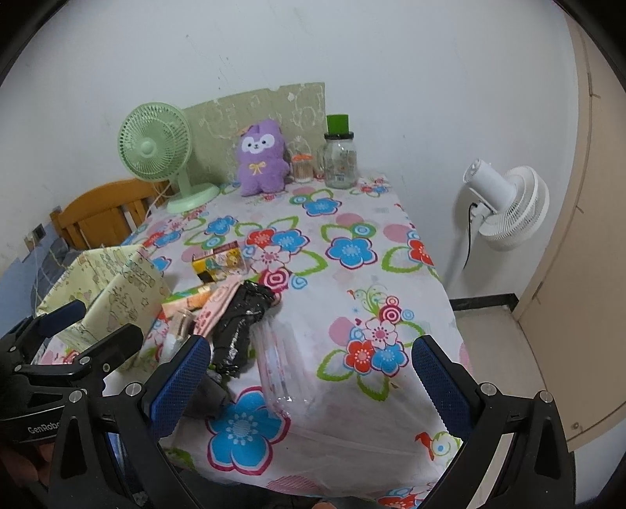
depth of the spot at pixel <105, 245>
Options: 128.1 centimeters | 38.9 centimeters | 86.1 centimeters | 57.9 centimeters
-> 86.1 centimeters
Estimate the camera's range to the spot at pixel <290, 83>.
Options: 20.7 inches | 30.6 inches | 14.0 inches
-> 20.7 inches
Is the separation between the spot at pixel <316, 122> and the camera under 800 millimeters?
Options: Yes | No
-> Yes
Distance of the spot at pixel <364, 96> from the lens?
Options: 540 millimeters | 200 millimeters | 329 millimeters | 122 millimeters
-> 540 millimeters
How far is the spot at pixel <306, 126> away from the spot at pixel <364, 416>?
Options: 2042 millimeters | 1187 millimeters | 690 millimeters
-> 690 millimeters
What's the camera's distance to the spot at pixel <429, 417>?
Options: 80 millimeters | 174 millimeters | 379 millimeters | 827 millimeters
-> 174 millimeters
